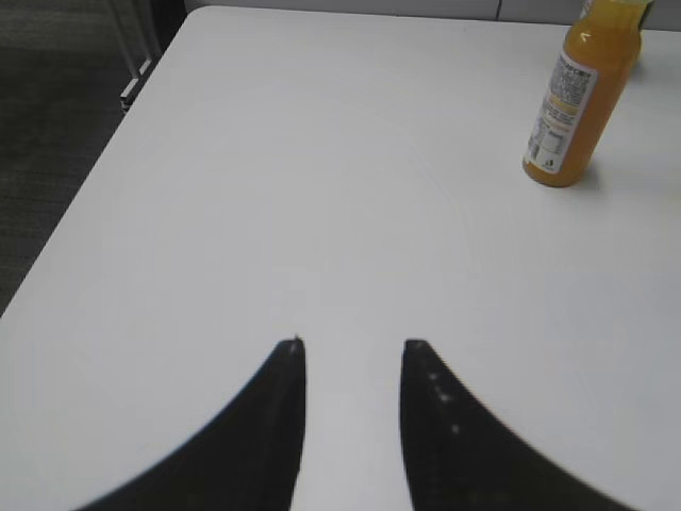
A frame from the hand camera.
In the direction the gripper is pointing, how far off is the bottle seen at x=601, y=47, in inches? 11.7in in the pointing direction.
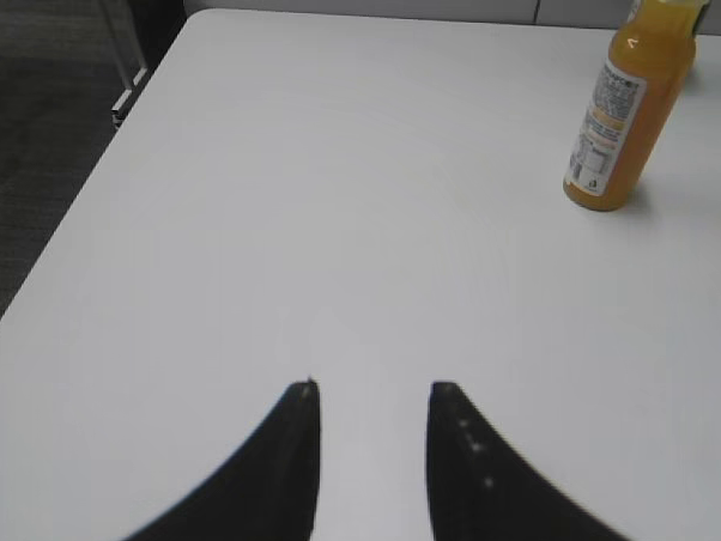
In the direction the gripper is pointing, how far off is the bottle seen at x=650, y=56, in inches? 11.8in in the pointing direction.
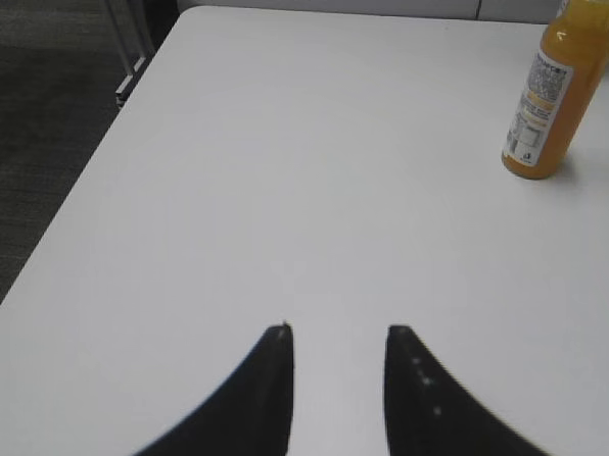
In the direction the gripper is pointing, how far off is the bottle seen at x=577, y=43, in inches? 11.7in in the pointing direction.
